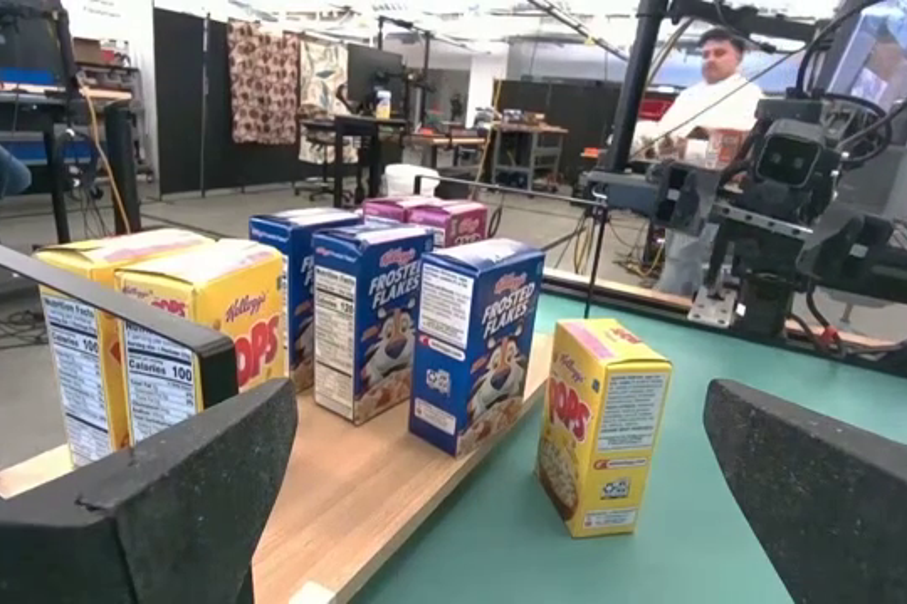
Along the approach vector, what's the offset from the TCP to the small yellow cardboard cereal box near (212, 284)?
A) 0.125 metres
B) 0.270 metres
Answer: A
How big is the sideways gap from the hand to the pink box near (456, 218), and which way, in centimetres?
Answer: Left 1.1 centimetres
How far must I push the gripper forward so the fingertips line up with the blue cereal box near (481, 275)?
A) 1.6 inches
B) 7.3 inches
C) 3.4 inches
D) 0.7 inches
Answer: B
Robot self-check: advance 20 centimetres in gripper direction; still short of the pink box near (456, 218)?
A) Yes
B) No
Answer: A
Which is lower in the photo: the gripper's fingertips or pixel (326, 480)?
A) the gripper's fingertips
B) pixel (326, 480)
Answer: B
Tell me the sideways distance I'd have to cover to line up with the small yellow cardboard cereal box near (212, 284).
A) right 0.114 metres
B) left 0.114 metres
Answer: B
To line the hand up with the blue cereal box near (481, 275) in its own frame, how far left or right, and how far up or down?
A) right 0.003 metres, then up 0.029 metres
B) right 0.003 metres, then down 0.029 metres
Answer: B
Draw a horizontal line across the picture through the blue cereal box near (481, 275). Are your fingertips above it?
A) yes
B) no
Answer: B
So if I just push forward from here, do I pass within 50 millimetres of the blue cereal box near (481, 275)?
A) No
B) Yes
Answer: B
